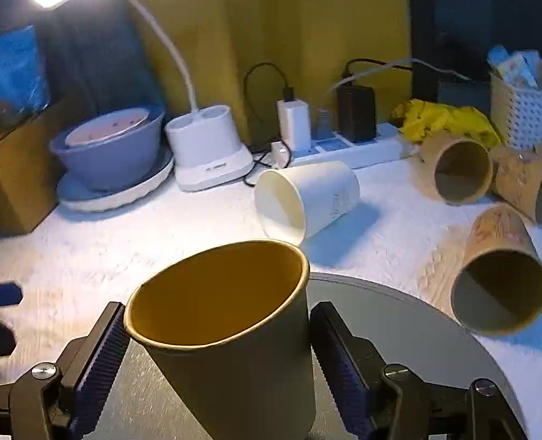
Input: Find a tan paper cup and give the pixel.
Output: 229,351
Input: Let me know the depth of the white cup. Answer in centimeters.
Output: 25.4 centimeters
Input: At what distance from the camera does pixel 414,57 appear? Answer in centimeters.
Output: 37.7 centimeters
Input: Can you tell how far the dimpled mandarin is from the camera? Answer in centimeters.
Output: not in the image
